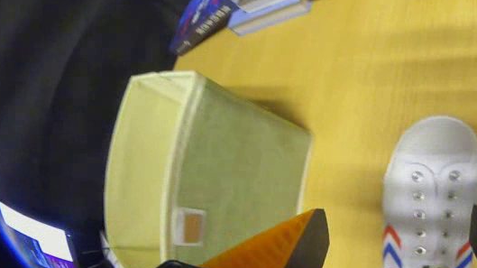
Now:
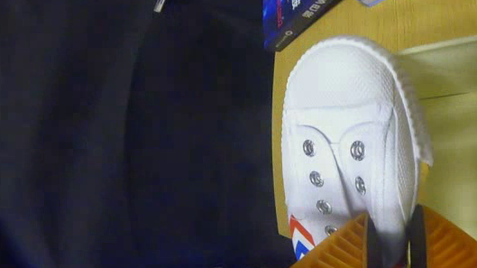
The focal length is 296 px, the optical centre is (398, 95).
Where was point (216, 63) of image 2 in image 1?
[145, 53]
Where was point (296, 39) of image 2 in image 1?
[192, 50]
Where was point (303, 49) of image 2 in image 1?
[190, 60]
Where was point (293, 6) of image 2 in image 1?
[193, 21]
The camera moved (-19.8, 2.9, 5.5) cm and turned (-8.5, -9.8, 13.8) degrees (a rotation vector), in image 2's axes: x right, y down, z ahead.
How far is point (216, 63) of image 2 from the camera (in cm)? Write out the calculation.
In image 1: (145, 53)
Lens distortion: too large to triangulate
Depth by eye ≈ 82.7 cm
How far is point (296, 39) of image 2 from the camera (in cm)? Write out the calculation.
In image 1: (192, 50)
Lens distortion: too large to triangulate
Depth by eye ≈ 55.3 cm
